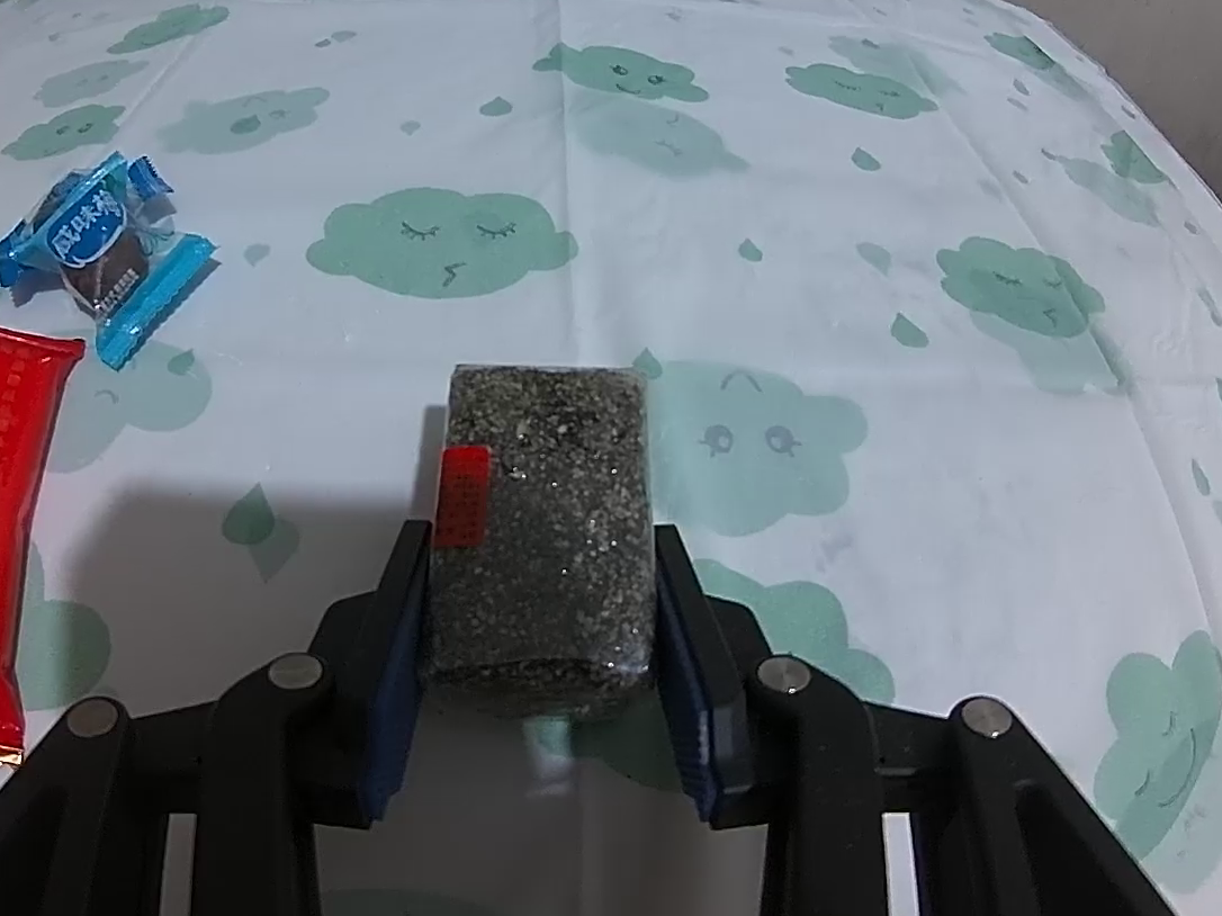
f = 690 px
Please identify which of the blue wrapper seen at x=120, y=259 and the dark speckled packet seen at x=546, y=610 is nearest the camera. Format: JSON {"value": "dark speckled packet"}
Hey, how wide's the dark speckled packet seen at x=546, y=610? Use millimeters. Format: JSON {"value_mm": 32}
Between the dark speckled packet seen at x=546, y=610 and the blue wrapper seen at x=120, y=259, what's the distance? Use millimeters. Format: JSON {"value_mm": 137}
